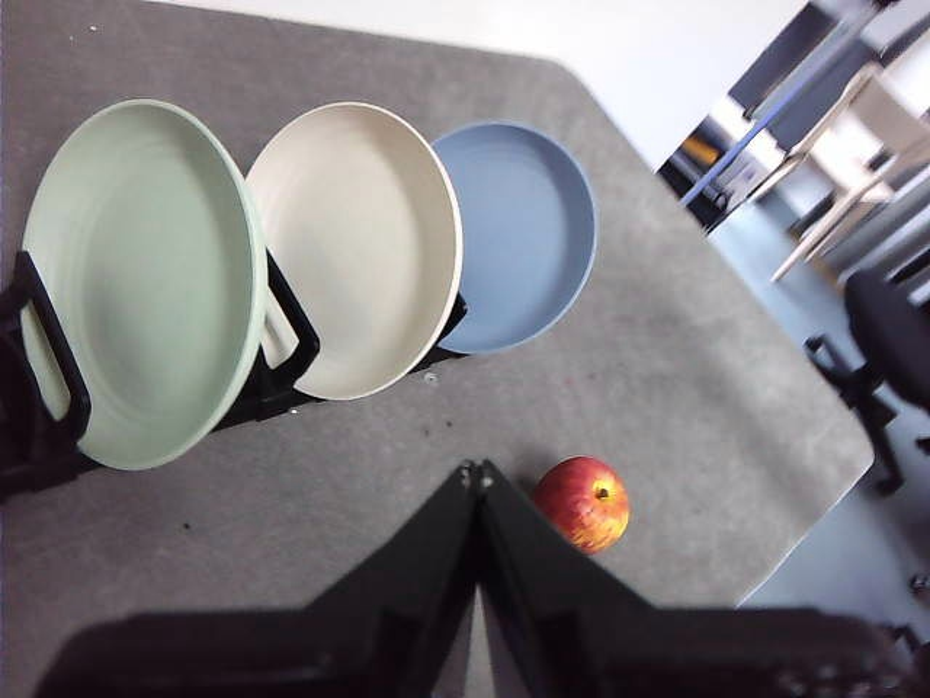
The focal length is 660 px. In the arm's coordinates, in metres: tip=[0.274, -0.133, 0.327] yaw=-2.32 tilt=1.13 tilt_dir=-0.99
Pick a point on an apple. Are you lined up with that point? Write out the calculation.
Apple: pixel (583, 503)
Going straight down, the gripper lands: below the picture
Error right in the picture ≈ 0.220 m
Error up in the picture ≈ 0.169 m
Picture right, in the arm's axes = (cos(yaw), sin(yaw)) = (cos(-2.32), sin(-2.32)) = (-0.681, -0.732)
Picture up, in the arm's axes = (-sin(yaw), cos(yaw)) = (0.732, -0.681)
Move = error right × picture right + error up × picture up = 0.220 × (-0.681, -0.732) + 0.169 × (0.732, -0.681) = (-0.026, -0.276) m
Goal = tip + move = (0.274, -0.133) + (-0.026, -0.276) = (0.248, -0.409) m
Distance to move = √((-0.026)² + (-0.276)²) = 0.277 m
Lined up (within 0.02 m)? 0.277 ≥ 0.02, so no
